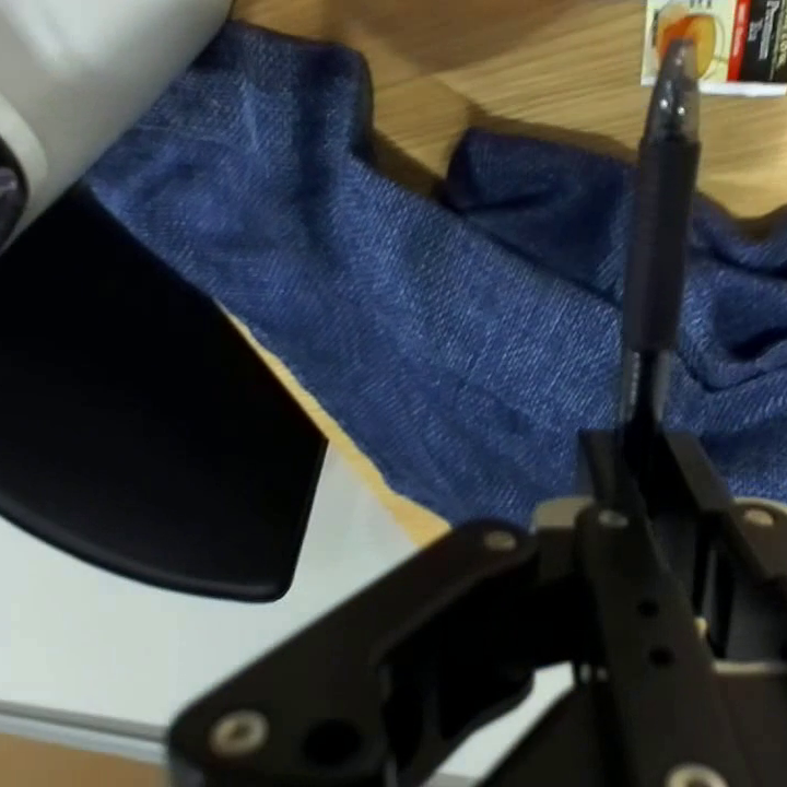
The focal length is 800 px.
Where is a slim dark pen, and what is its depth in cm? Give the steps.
Position in the image: (670, 149)
Edges: (629, 251), (685, 258)
Size in the image = sqrt((685 - 629)^2 + (258 - 251)^2) = 56 px
Physical size: about 1.0 cm
Distance = focal length * physical size / size in the image = 800 * 1.0 / 56 = 14.3 cm
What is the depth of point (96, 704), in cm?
120.7
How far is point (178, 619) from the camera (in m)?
1.26
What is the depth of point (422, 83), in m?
0.40
